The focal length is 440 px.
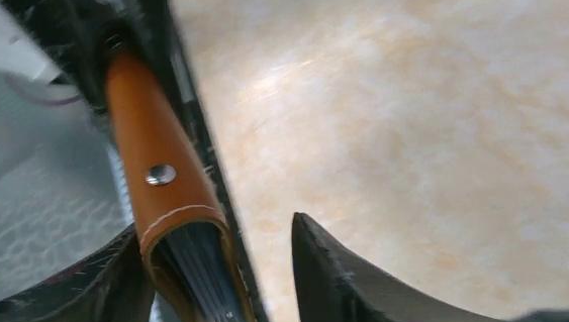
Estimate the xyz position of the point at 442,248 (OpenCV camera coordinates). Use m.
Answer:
(0.134, 0.075, 0.390)

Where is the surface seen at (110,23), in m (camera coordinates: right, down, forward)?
(-0.061, -0.049, 0.148)

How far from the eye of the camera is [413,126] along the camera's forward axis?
40.6 cm

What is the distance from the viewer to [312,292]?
0.349 feet

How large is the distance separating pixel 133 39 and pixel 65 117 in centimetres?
48.2

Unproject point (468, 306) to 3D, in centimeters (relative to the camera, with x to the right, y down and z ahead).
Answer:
(15.1, 12.1, 37.9)

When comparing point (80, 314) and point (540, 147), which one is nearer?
point (80, 314)

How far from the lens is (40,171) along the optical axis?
1.885 ft

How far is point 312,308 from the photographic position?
0.107m

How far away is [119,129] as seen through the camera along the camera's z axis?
12.0 centimetres

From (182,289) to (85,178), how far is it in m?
0.489

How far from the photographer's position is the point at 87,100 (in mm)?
137

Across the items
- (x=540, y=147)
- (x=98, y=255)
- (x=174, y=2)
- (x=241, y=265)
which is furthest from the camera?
(x=174, y=2)

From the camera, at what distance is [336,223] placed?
1.394 feet

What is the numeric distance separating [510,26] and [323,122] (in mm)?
175

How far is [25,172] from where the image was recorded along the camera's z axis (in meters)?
0.586

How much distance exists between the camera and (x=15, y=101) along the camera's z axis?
1.990ft

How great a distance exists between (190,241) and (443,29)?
365 millimetres

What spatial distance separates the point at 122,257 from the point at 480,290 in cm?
35.2

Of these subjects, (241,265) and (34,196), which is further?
(34,196)

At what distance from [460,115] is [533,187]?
0.080 metres

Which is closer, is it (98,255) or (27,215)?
(98,255)

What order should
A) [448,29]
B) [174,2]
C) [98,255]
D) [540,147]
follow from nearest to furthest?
1. [98,255]
2. [540,147]
3. [448,29]
4. [174,2]
